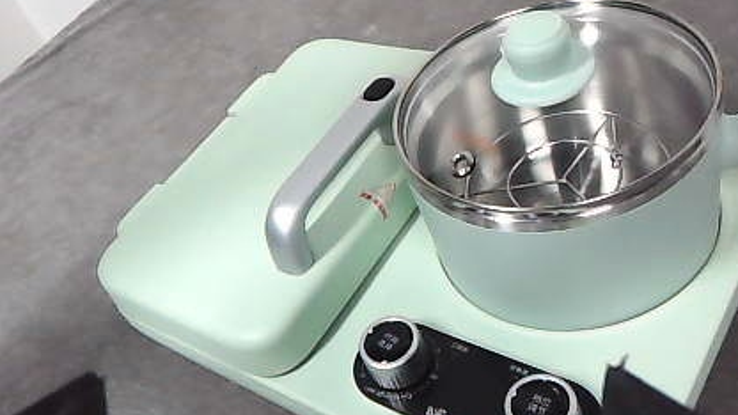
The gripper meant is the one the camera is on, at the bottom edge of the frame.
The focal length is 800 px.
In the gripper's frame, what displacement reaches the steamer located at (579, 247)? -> right by 100 mm, down by 74 mm and forward by 220 mm
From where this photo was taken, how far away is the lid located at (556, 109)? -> 378 mm
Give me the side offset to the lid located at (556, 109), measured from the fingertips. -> right by 96 mm
